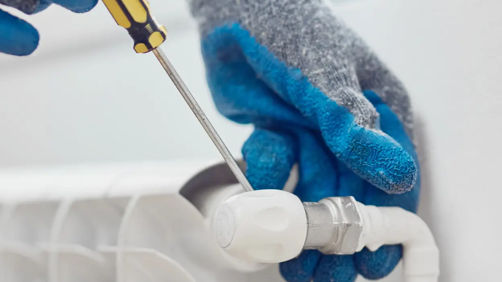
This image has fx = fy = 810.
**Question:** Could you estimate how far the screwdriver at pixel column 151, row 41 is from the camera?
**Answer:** 0.454 meters.

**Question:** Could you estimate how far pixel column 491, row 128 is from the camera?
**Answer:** 0.471 meters.

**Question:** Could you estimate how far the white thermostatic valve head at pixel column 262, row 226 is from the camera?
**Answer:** 0.425 meters.

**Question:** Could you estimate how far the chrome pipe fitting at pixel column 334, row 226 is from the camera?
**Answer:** 0.442 meters.

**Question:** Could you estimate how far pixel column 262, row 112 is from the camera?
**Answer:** 0.492 meters.

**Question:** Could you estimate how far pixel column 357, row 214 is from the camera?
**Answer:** 0.445 meters.

